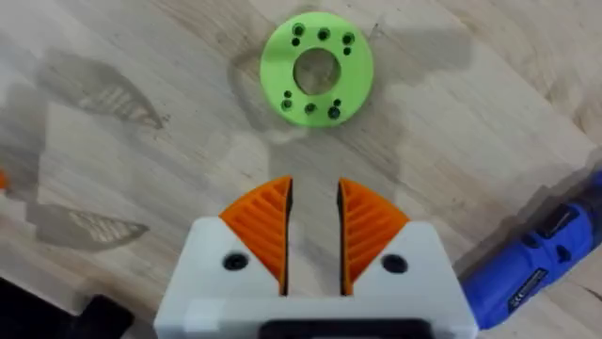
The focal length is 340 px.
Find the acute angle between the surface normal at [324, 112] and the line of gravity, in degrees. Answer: 8°
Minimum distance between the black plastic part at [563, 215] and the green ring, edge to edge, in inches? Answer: 7.8 inches
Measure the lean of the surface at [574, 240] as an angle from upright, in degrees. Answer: 80°
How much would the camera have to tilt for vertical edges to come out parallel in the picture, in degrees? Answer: 70°
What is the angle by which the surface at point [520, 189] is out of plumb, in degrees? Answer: 90°
